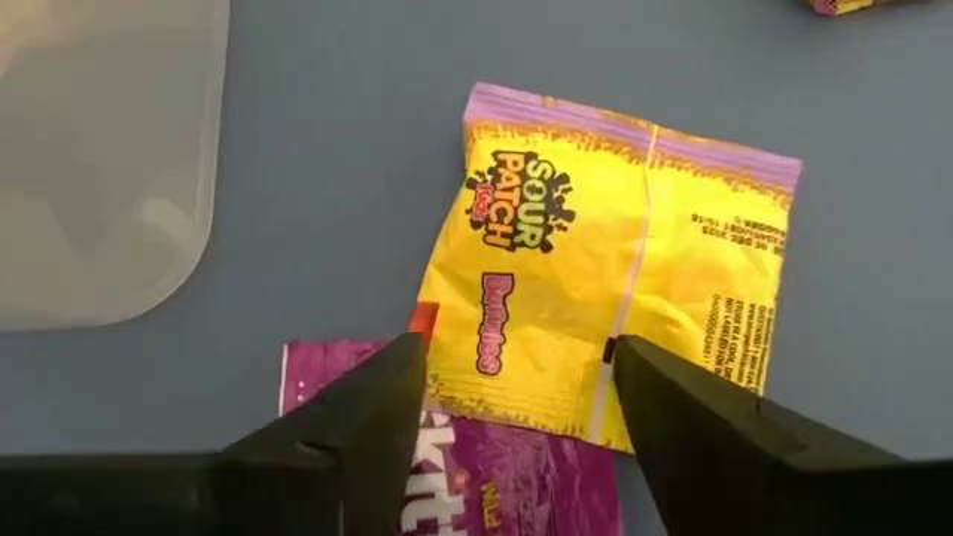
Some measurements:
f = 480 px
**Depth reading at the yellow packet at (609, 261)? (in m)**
0.107

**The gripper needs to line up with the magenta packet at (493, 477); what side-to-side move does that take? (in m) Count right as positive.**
-0.008

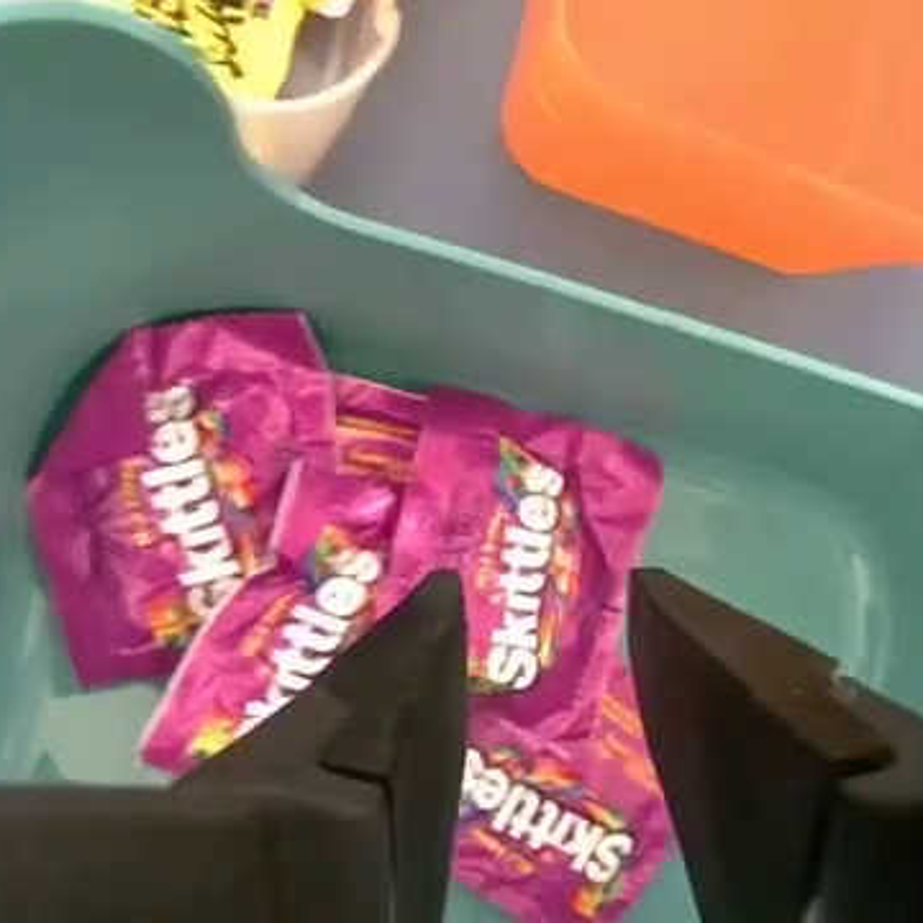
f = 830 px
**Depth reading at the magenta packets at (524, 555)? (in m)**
0.221

